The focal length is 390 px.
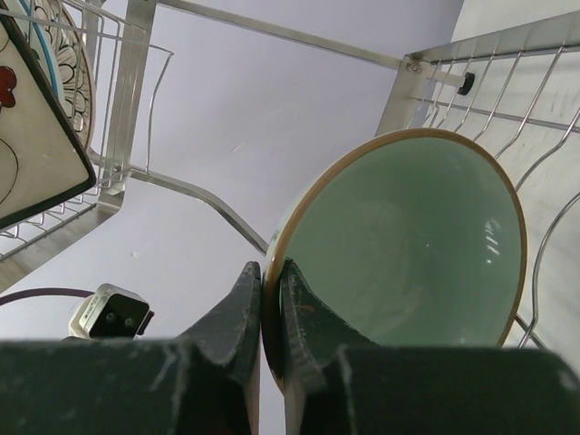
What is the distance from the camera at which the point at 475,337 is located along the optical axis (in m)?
0.177

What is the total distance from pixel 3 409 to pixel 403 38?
24.07 inches

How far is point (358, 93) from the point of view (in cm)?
56.0

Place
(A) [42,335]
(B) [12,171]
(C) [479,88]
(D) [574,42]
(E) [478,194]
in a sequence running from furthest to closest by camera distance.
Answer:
(A) [42,335]
(C) [479,88]
(B) [12,171]
(D) [574,42]
(E) [478,194]

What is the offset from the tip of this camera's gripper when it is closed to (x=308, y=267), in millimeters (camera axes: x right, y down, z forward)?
(14, 2, 13)

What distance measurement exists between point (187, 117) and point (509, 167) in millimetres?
429

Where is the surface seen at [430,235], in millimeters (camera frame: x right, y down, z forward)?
(64, 8, 178)

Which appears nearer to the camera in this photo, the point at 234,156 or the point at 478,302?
the point at 478,302

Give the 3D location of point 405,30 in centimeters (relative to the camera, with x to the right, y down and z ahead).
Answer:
(16.0, -26.0, 54.8)

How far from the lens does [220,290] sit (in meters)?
0.604

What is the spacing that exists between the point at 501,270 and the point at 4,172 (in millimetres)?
291

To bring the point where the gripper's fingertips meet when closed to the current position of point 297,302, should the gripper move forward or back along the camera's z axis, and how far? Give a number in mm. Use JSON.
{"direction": "back", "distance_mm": 49}

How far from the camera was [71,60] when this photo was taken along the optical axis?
0.281 m

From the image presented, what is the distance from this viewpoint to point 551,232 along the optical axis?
22.9 centimetres

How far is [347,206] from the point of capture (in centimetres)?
16.4

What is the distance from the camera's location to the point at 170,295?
600 millimetres

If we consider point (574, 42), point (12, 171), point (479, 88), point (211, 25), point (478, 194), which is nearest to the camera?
point (478, 194)

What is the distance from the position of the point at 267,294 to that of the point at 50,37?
0.258m

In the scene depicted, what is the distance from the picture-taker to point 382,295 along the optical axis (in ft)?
0.592

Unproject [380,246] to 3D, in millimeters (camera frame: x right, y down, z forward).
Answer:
(40, 13, 176)

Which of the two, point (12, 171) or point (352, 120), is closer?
point (12, 171)

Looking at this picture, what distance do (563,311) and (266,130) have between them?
0.442 m

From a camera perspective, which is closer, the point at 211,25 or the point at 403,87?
the point at 403,87

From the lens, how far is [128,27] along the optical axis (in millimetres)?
403

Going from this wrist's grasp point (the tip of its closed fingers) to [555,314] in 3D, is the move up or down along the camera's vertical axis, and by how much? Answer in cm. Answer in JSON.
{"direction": "down", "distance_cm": 3.2}

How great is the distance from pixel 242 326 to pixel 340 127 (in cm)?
51.5

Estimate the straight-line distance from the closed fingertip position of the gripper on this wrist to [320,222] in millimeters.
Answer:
27
